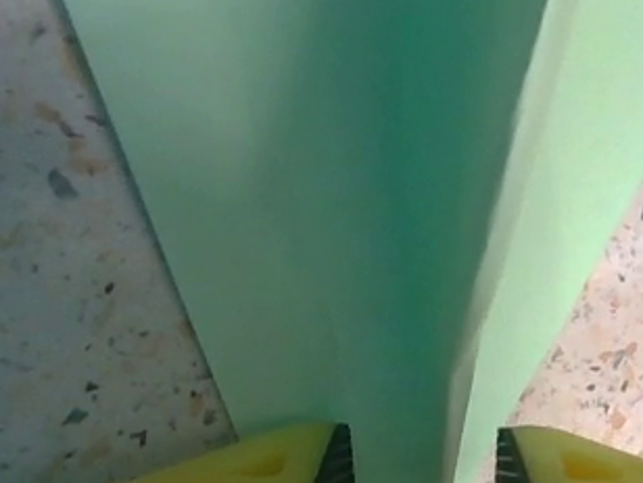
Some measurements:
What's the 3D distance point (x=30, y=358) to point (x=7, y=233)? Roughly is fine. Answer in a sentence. The real-world distance between point (x=30, y=358) and point (x=7, y=233) is approximately 12 millimeters.
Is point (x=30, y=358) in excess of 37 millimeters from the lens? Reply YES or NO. YES
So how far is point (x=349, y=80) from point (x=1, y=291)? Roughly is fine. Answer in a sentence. The 3D distance between point (x=349, y=80) and point (x=1, y=291) comes to 41 millimeters.
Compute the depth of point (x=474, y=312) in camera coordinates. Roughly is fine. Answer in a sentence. The estimated depth of point (x=474, y=312) from the camera is 103 millimeters.
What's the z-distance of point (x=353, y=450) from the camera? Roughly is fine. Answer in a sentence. In this image, the depth of point (x=353, y=450) is roughly 101 millimeters.
